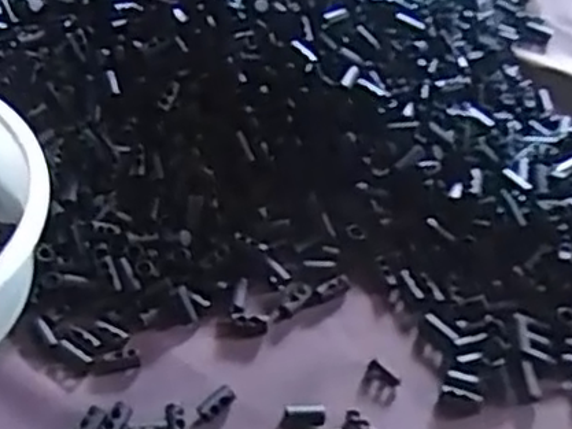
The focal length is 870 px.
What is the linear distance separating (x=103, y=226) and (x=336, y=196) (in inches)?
4.96

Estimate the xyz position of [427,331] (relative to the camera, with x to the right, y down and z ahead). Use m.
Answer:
(0.069, 0.058, 0.455)

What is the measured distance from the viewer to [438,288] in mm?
462

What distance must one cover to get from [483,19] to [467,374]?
25.2 cm

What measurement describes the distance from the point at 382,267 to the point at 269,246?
0.060 meters

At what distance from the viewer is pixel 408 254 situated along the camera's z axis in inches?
18.55

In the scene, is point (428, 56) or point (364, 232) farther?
point (428, 56)

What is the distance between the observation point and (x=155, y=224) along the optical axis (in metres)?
0.450

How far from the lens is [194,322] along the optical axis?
434 millimetres

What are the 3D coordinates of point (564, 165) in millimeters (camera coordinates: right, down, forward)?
(150, -28, 505)

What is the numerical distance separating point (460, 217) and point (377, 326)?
7.6 centimetres

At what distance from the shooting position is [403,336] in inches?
17.81

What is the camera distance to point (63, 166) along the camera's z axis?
1.489 feet

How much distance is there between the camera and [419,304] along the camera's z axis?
0.459 m

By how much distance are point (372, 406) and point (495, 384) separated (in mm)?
60

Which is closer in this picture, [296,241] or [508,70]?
[296,241]

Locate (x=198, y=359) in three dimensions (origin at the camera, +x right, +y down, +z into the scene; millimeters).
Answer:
(-43, 71, 426)

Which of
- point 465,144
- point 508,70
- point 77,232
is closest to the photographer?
point 77,232

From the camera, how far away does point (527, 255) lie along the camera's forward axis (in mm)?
469

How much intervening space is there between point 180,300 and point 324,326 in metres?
0.074

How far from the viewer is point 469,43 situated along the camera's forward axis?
0.552 metres

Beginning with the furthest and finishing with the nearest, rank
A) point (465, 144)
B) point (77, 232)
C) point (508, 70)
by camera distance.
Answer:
point (508, 70), point (465, 144), point (77, 232)

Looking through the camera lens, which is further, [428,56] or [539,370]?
[428,56]
